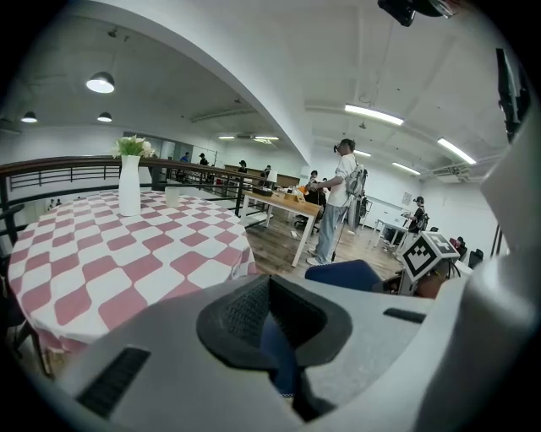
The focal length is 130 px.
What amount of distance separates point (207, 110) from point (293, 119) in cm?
354.1

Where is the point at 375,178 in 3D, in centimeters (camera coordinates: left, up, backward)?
(-470.9, 155.9, -459.9)

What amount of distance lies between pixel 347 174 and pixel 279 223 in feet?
6.67

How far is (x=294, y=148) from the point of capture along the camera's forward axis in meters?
3.83

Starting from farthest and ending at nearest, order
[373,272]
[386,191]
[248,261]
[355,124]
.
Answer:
[386,191] → [355,124] → [248,261] → [373,272]

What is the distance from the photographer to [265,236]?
227.4 cm

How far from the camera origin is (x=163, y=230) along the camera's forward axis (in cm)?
36.0

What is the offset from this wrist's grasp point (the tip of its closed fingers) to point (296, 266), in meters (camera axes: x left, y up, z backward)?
(-0.349, -0.641, -1.483)

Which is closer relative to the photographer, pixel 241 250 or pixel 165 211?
pixel 241 250

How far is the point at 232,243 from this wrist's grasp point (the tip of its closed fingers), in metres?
0.34

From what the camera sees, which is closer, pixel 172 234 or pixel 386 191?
pixel 172 234

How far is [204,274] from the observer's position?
25.8cm

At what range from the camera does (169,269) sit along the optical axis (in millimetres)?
232

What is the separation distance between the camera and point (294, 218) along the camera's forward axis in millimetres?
3892

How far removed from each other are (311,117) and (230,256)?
5008 mm

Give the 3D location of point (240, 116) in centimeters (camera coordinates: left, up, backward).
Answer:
(108.4, 372.2, -411.8)

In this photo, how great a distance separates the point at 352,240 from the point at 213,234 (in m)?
3.80

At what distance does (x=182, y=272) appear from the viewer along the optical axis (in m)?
0.24

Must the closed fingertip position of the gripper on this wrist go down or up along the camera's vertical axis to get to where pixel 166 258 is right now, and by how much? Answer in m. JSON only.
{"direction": "down", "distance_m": 0.059}

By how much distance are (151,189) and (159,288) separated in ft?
3.72

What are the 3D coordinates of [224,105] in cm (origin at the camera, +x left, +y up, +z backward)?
(156.9, 380.7, -358.5)

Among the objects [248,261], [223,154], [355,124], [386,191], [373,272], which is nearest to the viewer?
[373,272]

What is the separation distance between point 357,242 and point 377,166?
4.00 metres

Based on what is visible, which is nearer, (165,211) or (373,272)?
(373,272)

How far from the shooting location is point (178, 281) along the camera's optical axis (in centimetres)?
21.5

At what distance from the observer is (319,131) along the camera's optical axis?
4500 millimetres

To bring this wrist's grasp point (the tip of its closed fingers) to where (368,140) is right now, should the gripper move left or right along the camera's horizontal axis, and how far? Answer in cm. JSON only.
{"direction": "right", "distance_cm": 377.6}
